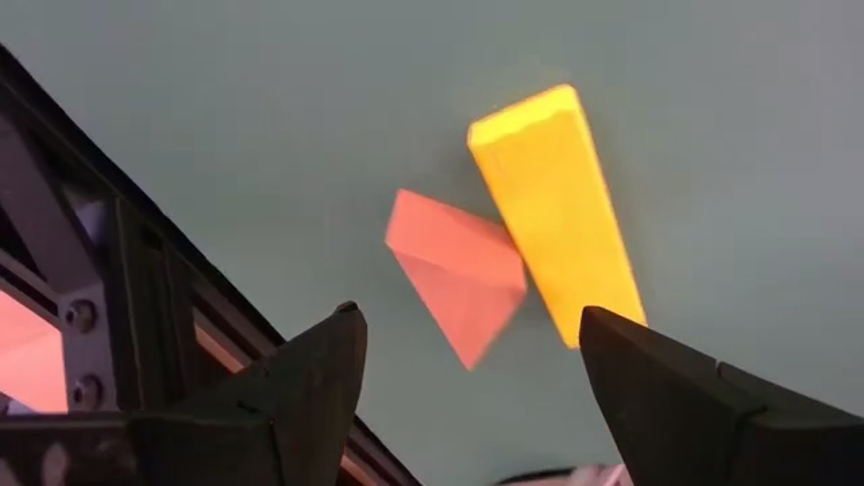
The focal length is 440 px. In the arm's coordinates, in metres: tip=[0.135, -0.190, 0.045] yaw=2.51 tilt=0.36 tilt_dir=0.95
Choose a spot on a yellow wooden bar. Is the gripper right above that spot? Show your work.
Yellow wooden bar: pixel (556, 213)
Where the gripper would land: (470, 262)
Offset right in the image ≈ 0.025 m
Offset up in the image ≈ 0.011 m
Image right, in the arm's axes = (cos(yaw), sin(yaw)) = (cos(2.51), sin(2.51)) = (-0.807, 0.590)
Image up, in the arm's axes = (-sin(yaw), cos(yaw)) = (-0.590, -0.807)
Move = offset right × image right + offset up × image up = 0.025 × (-0.807, 0.590) + 0.011 × (-0.590, -0.807) = (-0.027, 0.006) m
Target = tip + move = (0.135, -0.190) + (-0.027, 0.006) = (0.108, -0.184) m
Length of the move = √((-0.027)² + 0.006²) = 0.028 m
Lined up (within 0.02 m)? 0.028 ≥ 0.02, so no
